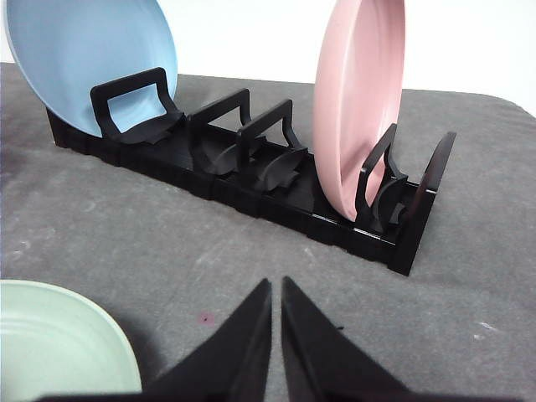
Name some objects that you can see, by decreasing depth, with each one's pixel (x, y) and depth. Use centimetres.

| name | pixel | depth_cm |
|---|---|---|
| black dish rack | [258, 167] | 39.7 |
| blue plate | [63, 48] | 38.9 |
| pink plate | [358, 95] | 34.6 |
| light green plate | [55, 340] | 22.0 |

